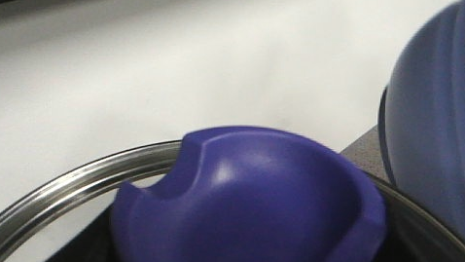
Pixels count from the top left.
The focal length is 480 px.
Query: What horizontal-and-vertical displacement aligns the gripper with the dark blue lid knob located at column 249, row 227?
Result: left by 1 mm; up by 8 mm
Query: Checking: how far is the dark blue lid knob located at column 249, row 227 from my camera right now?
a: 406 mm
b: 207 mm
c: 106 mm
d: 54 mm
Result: c
